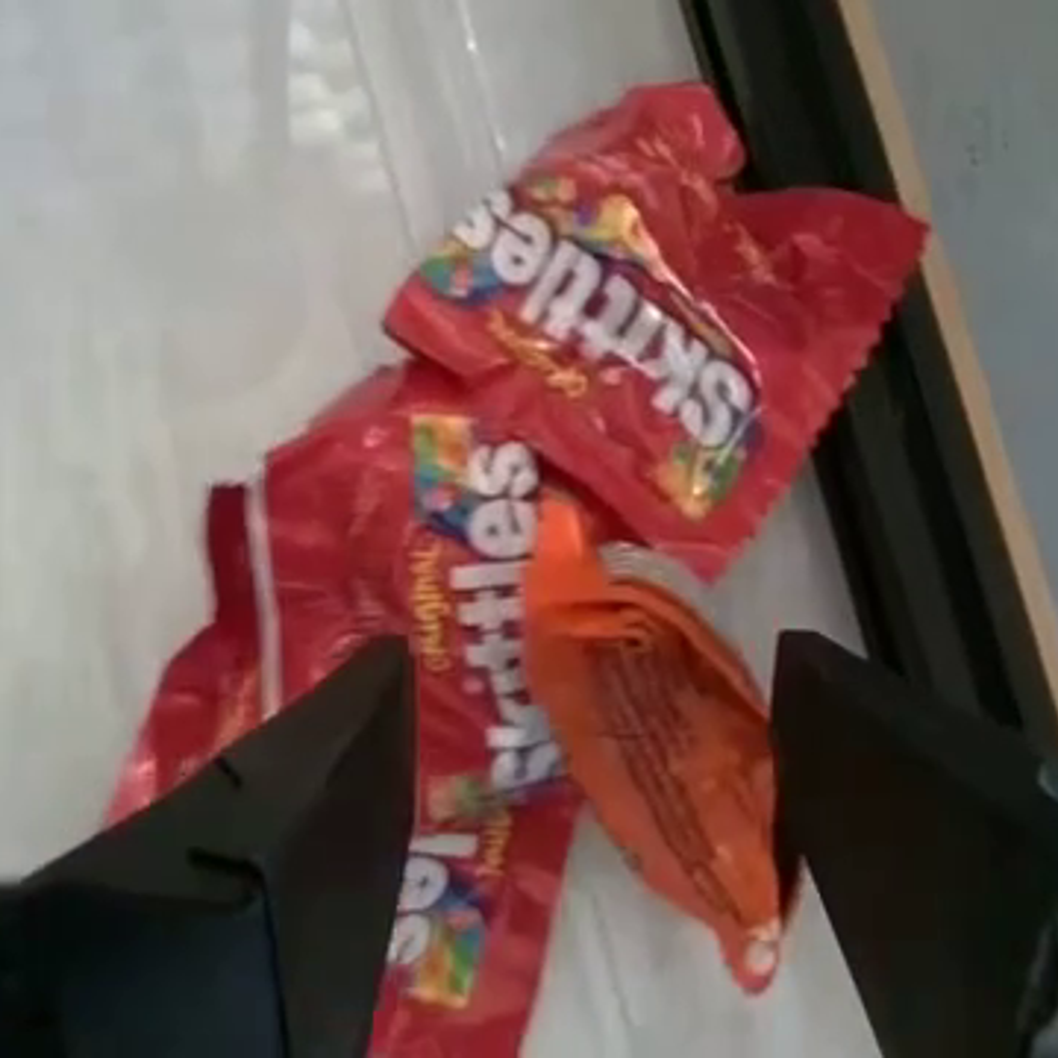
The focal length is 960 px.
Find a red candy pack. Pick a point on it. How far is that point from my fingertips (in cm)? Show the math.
Where the fingertips would meet: at (606, 693), depth ≈ 10.9 cm
Red candy pack: at (648, 310), depth ≈ 14.7 cm
Ahead = object depth - fingertip depth = 14.7 - 10.9 = 3.8 cm
Right of the fingertips ≈ 1.0 cm
Down from the fingertips ≈ -5.2 cm
Total distance = √(ahead² + right² + down²) = √(3.8² + 1.0² + (-5.2)²) = 6.5 cm
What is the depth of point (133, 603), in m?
0.162
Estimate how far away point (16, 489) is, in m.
0.164
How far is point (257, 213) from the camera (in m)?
0.174
